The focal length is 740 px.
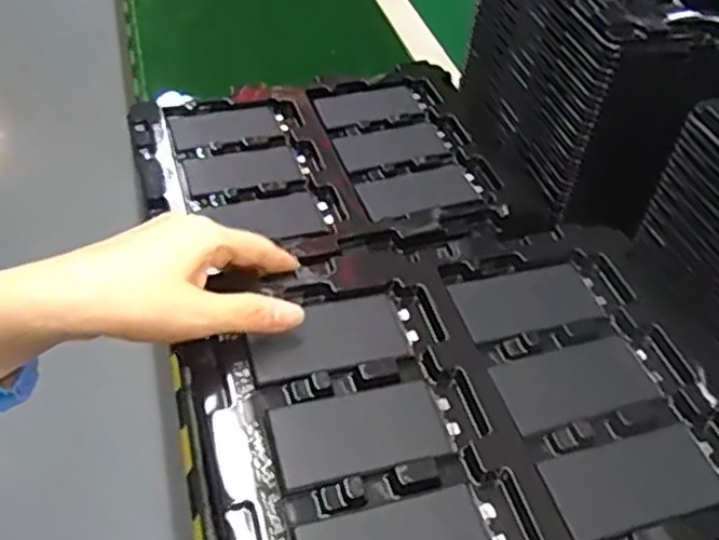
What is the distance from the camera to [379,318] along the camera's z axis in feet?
1.344

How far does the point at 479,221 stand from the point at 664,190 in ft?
0.400

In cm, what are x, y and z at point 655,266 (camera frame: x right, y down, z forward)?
(19.6, -0.2, 49.0)

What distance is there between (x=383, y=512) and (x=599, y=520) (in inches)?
3.88

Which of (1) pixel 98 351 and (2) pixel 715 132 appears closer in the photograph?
(2) pixel 715 132

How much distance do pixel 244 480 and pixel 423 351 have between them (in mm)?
118

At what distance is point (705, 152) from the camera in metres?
0.435

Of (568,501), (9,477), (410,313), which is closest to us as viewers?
(568,501)

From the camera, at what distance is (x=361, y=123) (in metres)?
0.599

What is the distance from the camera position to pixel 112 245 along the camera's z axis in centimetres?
35.9

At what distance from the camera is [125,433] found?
0.814m

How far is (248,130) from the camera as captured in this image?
1.933 ft

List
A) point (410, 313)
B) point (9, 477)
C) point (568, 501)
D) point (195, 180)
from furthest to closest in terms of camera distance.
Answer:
point (9, 477), point (195, 180), point (410, 313), point (568, 501)

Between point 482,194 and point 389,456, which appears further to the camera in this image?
point 482,194

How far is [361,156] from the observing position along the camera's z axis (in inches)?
22.53

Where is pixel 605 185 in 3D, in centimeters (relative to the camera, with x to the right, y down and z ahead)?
(22.9, -7.9, 69.1)

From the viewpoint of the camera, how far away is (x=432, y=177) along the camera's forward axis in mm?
559

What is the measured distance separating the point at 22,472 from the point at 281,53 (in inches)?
23.16

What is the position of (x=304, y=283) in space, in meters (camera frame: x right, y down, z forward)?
(-0.031, 0.008, 0.418)

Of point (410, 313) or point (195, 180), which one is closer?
point (410, 313)

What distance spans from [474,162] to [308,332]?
0.237 metres

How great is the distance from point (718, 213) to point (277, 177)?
0.297m

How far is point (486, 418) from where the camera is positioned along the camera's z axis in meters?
0.370
